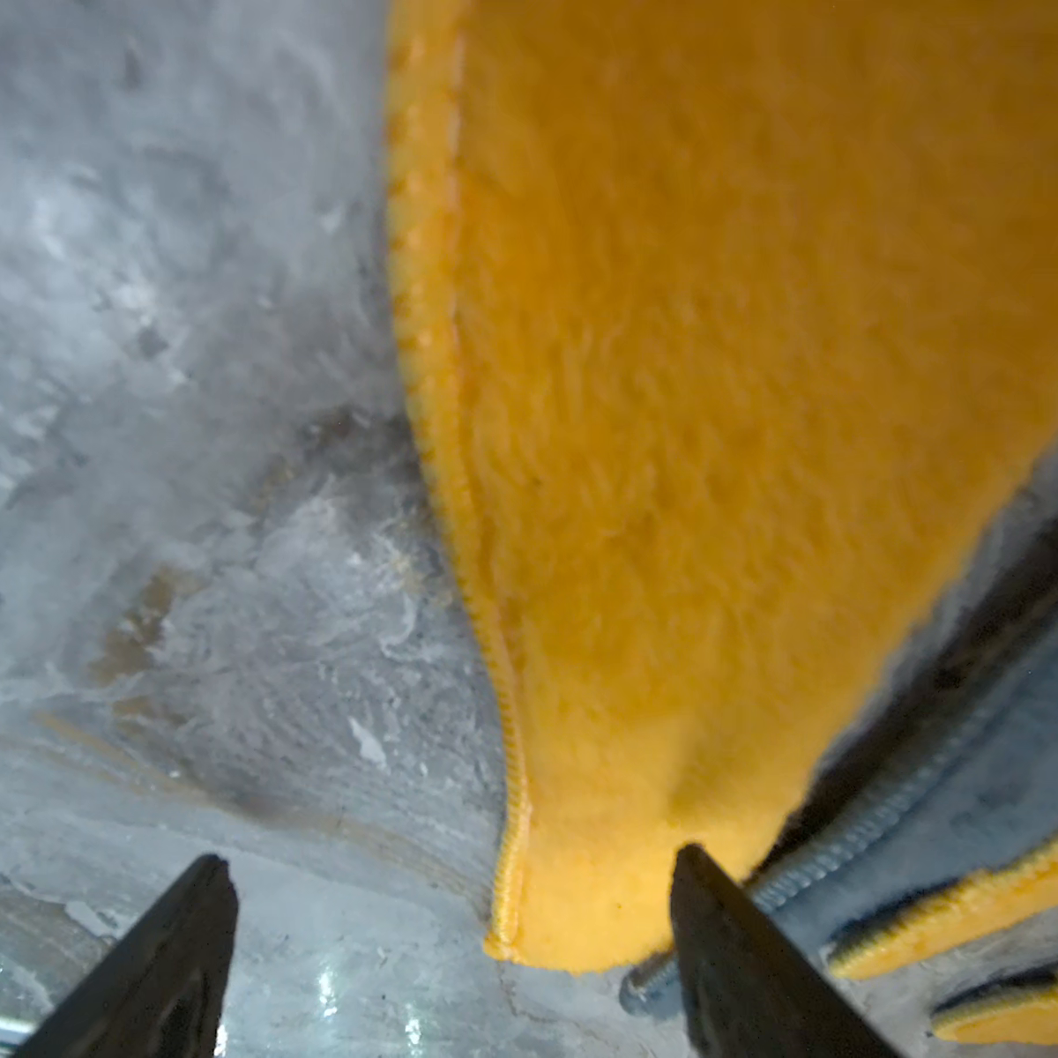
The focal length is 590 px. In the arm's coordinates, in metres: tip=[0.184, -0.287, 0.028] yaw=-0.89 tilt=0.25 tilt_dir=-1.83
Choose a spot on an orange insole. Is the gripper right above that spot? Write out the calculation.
Orange insole: at (766, 412)
Going straight down, the gripper lands at: (443, 795)
Gap right in the image ≈ 0.034 m
Gap up in the image ≈ 0.070 m
Image right, in the arm's axes = (cos(yaw), sin(yaw)) = (cos(-0.89), sin(-0.89)) = (0.629, -0.777)
Image up, in the arm's axes = (-sin(yaw), cos(yaw)) = (0.777, 0.629)
Move = gap right · image right + gap up · image up = 0.034 · (0.629, -0.777) + 0.070 · (0.777, 0.629) = (0.076, 0.018) m
New position = tip + move = (0.184, -0.287) + (0.076, 0.018) = (0.260, -0.269) m
Length of the move = √(0.076² + 0.018²) = 0.078 m
Lined up (within 0.02 m)? 0.078 ≥ 0.02, so no
